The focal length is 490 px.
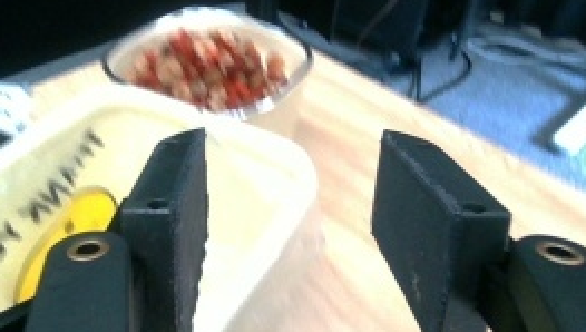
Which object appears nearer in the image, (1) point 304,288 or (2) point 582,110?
(1) point 304,288

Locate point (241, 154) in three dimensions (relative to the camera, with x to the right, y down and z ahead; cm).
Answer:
(-3.0, -0.7, 27.8)

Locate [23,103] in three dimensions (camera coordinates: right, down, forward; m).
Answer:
(-0.200, -0.046, 0.338)

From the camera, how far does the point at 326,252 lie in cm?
40.5

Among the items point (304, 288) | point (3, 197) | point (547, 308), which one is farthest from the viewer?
point (304, 288)

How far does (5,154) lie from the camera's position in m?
0.248

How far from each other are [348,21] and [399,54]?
0.225m

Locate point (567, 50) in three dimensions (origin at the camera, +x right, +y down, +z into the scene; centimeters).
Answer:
(107.8, -46.1, 201.0)

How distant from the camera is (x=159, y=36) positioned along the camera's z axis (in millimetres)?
403

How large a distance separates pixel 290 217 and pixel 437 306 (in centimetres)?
14.9

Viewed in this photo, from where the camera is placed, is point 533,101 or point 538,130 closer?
point 538,130

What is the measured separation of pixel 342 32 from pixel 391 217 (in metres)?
1.719

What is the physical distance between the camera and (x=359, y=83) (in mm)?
603

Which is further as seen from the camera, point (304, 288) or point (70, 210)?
point (304, 288)

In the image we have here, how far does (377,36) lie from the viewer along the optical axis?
1718 mm

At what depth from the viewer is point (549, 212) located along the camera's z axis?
18.36 inches

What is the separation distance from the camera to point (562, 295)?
6.1cm

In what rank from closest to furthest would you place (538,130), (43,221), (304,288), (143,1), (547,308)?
(547,308) → (43,221) → (304,288) → (538,130) → (143,1)

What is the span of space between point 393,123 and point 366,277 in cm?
21.2

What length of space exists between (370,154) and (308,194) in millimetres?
276

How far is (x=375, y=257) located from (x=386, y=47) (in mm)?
1452

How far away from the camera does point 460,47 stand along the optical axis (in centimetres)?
166.0

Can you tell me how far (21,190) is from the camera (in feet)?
0.852
